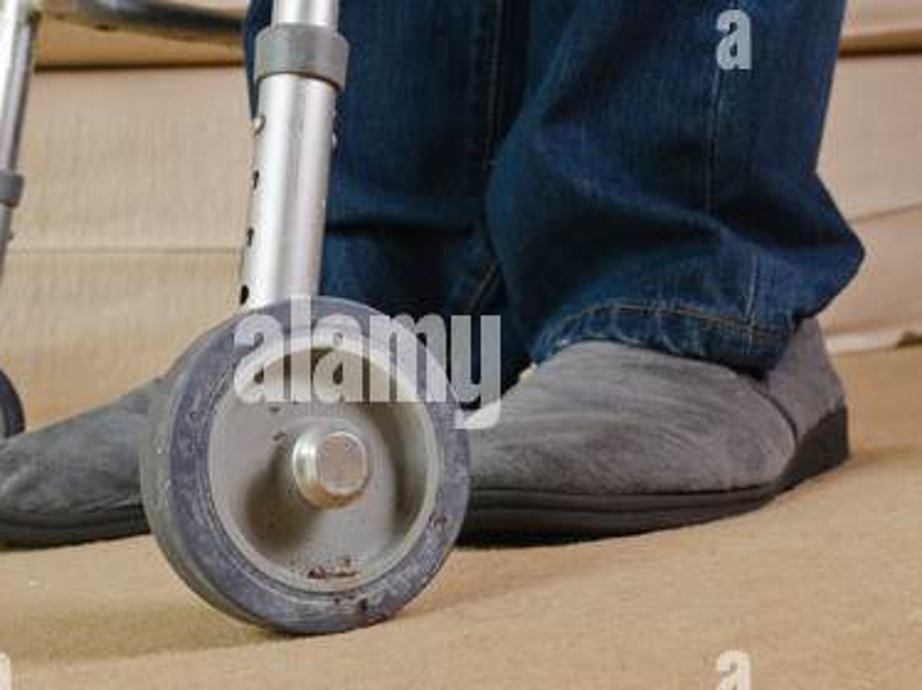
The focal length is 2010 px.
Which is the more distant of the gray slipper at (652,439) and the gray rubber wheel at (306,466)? gray slipper
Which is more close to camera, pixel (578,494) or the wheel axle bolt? wheel axle bolt
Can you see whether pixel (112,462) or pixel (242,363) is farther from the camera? pixel (112,462)
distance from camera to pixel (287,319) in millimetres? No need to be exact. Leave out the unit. 725
